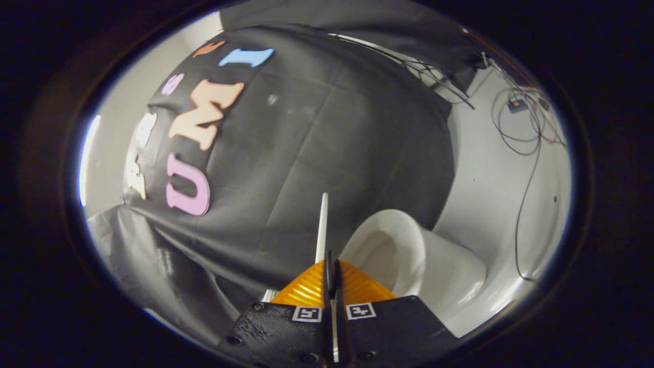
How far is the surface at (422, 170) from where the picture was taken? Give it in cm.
51.9 cm
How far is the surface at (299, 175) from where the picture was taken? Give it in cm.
54.5 cm
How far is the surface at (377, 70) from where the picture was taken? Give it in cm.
43.7 cm
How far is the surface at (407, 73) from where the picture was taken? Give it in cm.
44.6 cm
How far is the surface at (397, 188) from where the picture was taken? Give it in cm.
53.2 cm
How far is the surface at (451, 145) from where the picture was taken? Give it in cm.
54.3 cm
